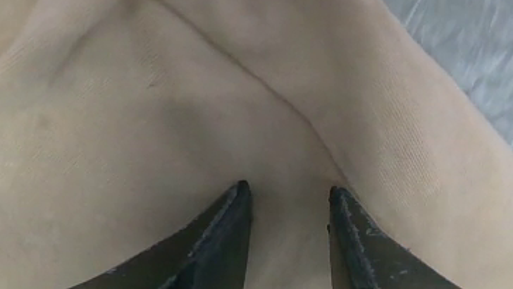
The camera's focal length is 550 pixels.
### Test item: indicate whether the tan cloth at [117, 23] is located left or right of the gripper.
left

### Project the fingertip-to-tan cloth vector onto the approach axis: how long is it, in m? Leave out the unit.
0.023

